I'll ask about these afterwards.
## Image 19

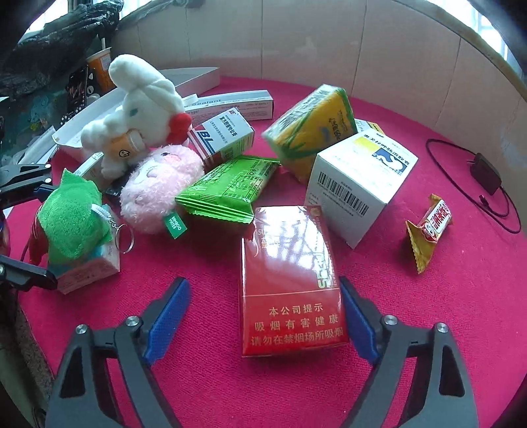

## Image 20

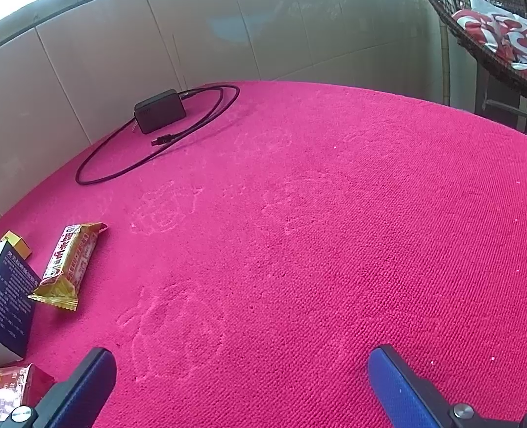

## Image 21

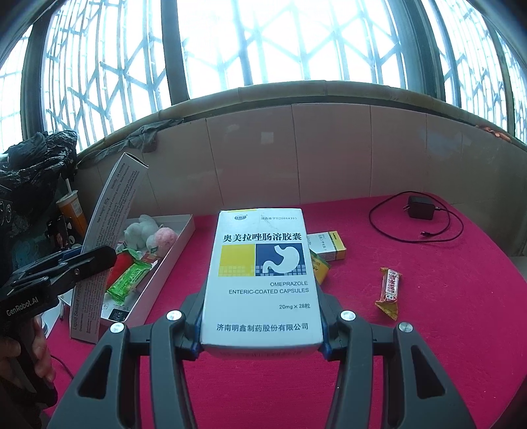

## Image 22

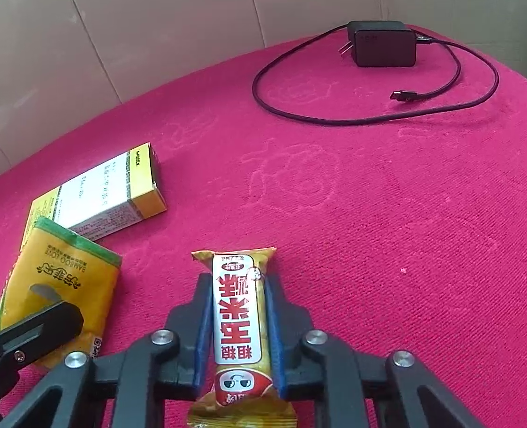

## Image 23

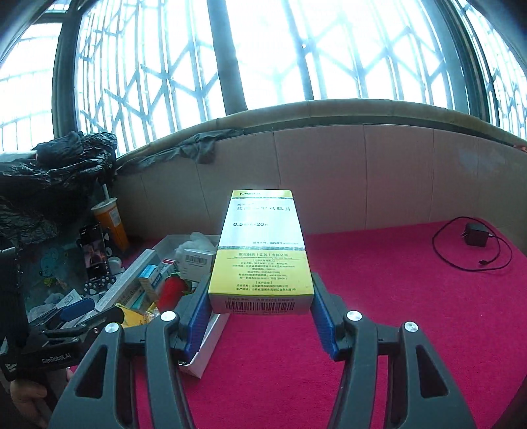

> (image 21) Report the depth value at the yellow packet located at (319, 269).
10.9 in
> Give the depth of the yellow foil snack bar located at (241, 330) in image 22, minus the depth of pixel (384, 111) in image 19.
-7.9 in
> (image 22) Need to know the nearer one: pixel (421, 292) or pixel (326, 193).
pixel (421, 292)
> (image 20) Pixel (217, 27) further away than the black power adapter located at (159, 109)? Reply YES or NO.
YES
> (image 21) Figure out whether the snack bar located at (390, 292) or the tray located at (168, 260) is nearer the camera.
the snack bar
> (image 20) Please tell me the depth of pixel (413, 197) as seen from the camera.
6.8 in
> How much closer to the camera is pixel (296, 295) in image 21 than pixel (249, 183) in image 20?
5.6 in
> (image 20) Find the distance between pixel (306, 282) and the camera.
5.7 in
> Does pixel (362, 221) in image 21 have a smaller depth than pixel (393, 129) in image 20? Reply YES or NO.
NO
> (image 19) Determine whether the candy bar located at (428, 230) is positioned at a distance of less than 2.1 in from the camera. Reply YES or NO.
NO
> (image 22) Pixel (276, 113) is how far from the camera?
8.7 in
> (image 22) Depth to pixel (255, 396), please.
3.1 in
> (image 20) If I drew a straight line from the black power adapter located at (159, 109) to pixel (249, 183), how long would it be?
9.2 in
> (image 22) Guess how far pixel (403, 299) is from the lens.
4.5 in
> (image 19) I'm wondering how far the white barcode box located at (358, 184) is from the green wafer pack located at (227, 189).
3.2 in
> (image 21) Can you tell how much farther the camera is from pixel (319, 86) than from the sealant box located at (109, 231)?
10.3 in
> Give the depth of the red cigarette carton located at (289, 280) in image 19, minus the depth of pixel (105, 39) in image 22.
-6.0 in
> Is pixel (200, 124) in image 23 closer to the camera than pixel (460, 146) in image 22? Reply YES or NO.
NO
